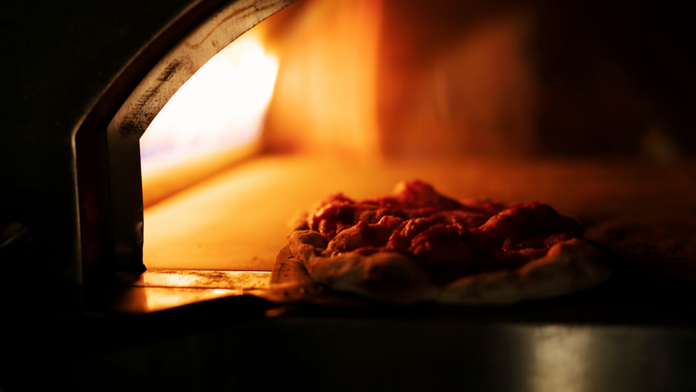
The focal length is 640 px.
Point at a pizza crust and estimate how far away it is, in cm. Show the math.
Location: (461, 291)
Edges: (308, 271), (606, 277)
Span in pixels = √((606 - 308)² + (277 - 271)²) = 298 px
True span ≈ 24.5 cm
Distance = focal length × true span / span in pixels = 640 × 24.5 / 298 = 52.6 cm
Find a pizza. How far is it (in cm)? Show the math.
Location: (444, 250)
Edges: (290, 239), (611, 264)
Span in pixels = √((611 - 290)² + (264 - 239)²) = 322 px
True span ≈ 29.0 cm
Distance = focal length × true span / span in pixels = 640 × 29.0 / 322 = 57.6 cm
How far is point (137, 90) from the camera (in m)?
0.60
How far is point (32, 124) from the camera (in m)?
0.57
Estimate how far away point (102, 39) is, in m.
0.56
